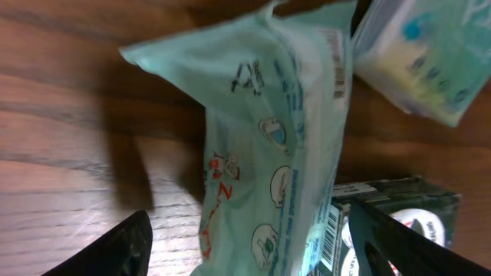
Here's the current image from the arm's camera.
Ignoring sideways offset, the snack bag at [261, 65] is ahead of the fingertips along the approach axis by 0.007 metres.
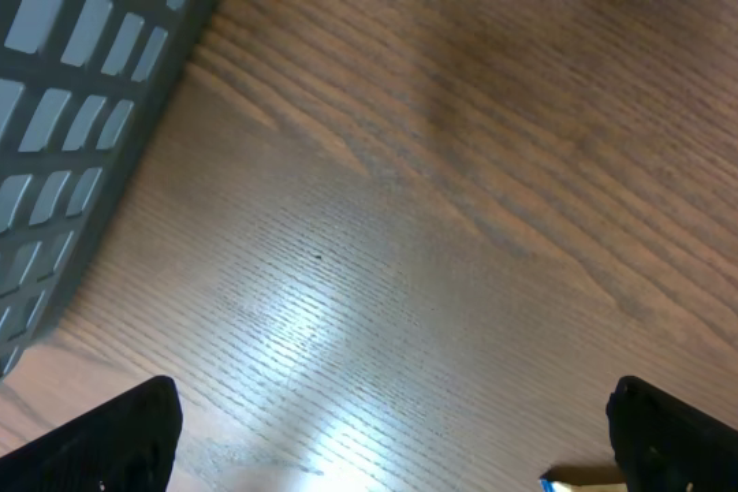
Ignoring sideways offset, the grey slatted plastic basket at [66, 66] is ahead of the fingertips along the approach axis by 0.095 metres.
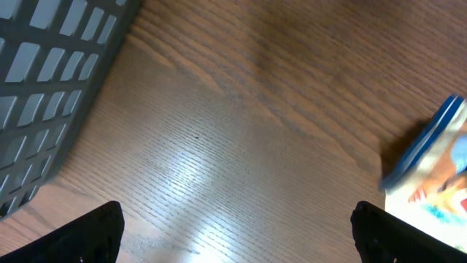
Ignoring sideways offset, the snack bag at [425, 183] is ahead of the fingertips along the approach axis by 0.106 metres.
